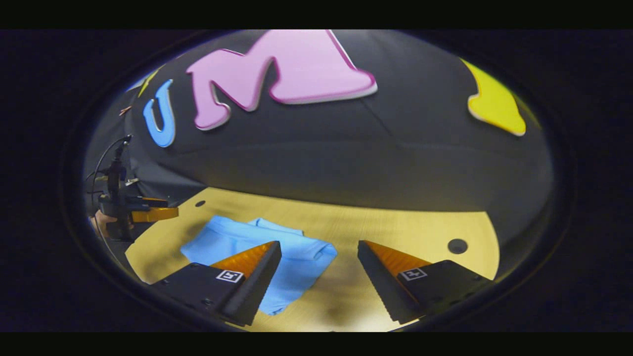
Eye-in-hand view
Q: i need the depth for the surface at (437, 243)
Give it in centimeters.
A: 23.7
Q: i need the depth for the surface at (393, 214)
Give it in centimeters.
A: 34.5
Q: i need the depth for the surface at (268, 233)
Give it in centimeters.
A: 35.4
